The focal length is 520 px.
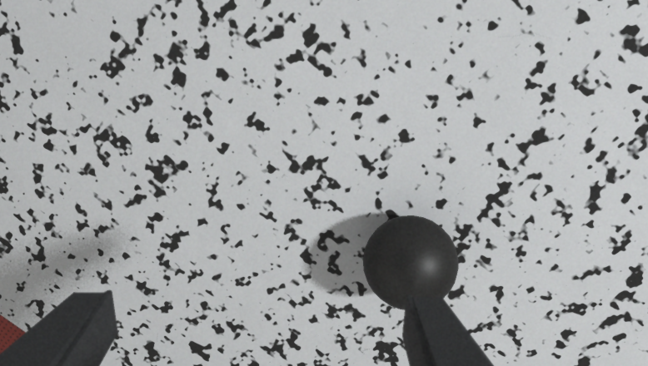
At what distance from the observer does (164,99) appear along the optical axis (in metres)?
0.229

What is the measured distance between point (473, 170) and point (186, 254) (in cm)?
14.1

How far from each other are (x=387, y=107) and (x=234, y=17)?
0.073 metres

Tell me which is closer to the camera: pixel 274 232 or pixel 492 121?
pixel 492 121

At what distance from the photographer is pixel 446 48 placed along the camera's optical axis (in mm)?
209

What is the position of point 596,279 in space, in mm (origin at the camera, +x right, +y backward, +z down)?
(124, -236, 44)

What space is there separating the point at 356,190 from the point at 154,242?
0.102 metres

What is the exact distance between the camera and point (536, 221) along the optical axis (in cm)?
22.9

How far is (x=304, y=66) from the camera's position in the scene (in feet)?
0.712

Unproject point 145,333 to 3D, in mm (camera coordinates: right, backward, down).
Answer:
(-94, -273, 79)

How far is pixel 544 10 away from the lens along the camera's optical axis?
0.656 feet

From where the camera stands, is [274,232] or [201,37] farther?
[274,232]

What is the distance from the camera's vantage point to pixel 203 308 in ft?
0.866

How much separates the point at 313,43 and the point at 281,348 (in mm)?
153

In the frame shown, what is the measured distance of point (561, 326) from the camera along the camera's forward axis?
0.246 metres

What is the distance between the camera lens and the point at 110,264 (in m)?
0.261
